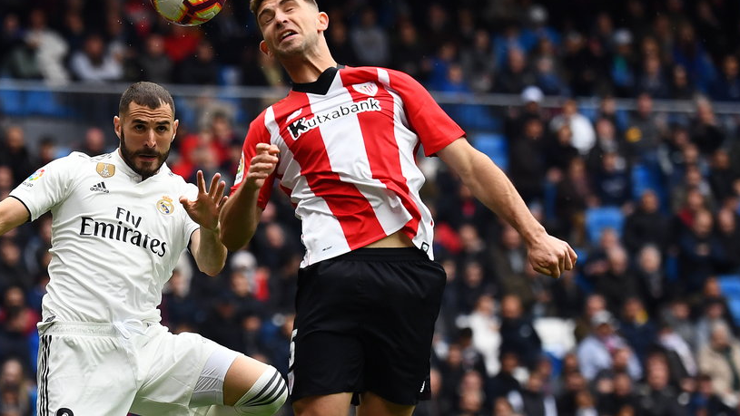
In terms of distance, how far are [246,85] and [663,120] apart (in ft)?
18.2

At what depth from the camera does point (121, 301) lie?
7.83m

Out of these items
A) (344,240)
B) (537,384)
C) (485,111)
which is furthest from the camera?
(485,111)

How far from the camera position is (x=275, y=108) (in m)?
7.27

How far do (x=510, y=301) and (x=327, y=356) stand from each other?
10.8m

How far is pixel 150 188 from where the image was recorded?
798cm

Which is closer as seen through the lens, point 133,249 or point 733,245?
point 133,249

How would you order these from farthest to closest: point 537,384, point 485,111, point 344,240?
point 485,111
point 537,384
point 344,240

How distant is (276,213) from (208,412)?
9234 mm

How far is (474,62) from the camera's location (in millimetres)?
21487

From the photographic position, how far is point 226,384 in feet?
26.3

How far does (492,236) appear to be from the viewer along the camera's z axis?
722 inches

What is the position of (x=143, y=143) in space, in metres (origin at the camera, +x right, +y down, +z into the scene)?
(-1.16, -0.33, 7.88)

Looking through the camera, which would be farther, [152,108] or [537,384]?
[537,384]

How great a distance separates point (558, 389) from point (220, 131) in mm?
4728

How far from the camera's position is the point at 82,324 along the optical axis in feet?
25.6

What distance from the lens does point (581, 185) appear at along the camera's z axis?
63.5ft

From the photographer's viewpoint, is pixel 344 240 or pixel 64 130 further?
pixel 64 130

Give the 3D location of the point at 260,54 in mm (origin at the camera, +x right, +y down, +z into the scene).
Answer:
(-1412, -1972, 19864)

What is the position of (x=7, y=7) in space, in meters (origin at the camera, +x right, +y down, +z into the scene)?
(-4.78, -2.65, 20.29)

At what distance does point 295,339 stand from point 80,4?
1380cm

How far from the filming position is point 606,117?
2012cm

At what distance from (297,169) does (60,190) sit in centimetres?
142
